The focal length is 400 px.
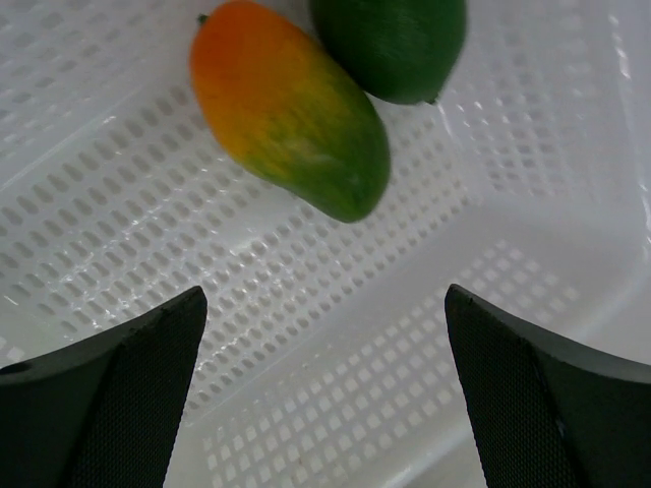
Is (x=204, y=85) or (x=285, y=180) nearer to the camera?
(x=204, y=85)

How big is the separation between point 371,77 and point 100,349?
0.155 meters

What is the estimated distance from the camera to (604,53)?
163mm

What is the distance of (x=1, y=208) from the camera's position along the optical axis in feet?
0.646

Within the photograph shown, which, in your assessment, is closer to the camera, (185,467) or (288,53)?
(288,53)

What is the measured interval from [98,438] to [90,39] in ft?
0.598

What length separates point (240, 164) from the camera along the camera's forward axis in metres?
0.186

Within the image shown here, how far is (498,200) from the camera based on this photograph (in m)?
0.278

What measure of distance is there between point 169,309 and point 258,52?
0.105 meters

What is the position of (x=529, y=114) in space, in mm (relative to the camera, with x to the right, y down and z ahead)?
(107, -71, 211)

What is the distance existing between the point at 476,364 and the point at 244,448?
19.6 centimetres

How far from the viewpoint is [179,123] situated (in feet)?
0.682

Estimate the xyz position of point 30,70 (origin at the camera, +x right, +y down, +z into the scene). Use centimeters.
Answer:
(-13.7, -8.1, 18.1)

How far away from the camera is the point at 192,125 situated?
0.210 m

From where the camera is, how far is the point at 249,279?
251 millimetres

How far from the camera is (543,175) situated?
0.763 ft

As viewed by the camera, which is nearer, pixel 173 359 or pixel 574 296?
pixel 173 359
